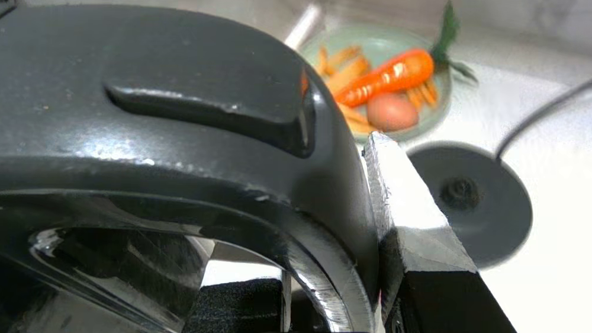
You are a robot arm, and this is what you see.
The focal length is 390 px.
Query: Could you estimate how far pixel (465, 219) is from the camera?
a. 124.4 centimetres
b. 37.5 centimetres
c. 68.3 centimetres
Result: b. 37.5 centimetres
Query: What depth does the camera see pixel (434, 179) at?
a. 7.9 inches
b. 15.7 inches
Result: b. 15.7 inches
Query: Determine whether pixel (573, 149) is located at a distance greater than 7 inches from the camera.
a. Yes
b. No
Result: a. Yes
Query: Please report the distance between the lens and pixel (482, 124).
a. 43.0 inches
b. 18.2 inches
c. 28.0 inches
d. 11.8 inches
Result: b. 18.2 inches
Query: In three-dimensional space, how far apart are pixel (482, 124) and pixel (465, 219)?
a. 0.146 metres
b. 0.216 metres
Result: a. 0.146 metres
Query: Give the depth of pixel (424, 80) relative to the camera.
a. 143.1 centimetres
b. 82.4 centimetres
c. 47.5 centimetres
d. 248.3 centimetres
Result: c. 47.5 centimetres
